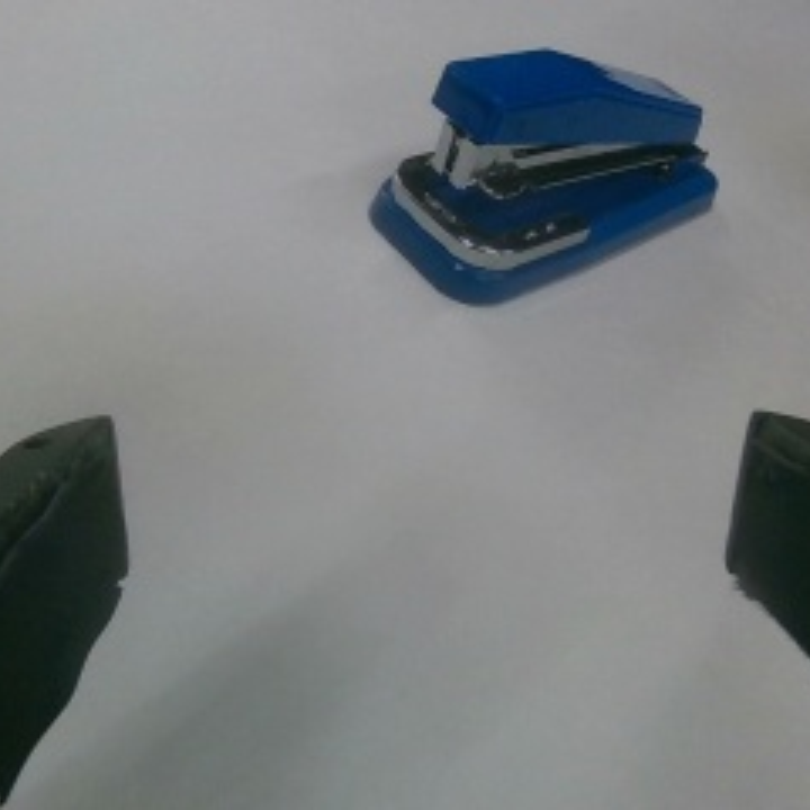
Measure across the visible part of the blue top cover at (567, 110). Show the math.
True span ≈ 2.5 cm
Endpoints: (567, 55), (567, 143)
Span in the image = 143 − 55 = 88 px
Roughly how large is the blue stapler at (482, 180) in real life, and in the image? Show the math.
True span ≈ 10.7 cm
Endpoints: (379, 228), (674, 93)
Span in the image = √((674 − 379)² + (228 − 93)²) = 324 px
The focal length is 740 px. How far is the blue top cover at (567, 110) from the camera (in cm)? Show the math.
Depth = focal length × true span ÷ span in the image = 740 × 2.5 ÷ 88 = 21.0 cm
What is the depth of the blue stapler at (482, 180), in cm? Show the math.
Depth = focal length × true span ÷ span in the image = 740 × 10.7 ÷ 324 = 24.4 cm
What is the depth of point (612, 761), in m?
0.141
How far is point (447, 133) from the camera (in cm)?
20.7
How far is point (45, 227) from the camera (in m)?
0.211
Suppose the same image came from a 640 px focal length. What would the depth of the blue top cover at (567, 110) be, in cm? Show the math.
Depth = focal length × true span ÷ span in the image = 640 × 2.5 ÷ 88 = 18.2 cm
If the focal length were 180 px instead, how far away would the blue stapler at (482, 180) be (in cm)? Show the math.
Depth = focal length × true span ÷ span in the image = 180 × 10.7 ÷ 324 = 5.9 cm
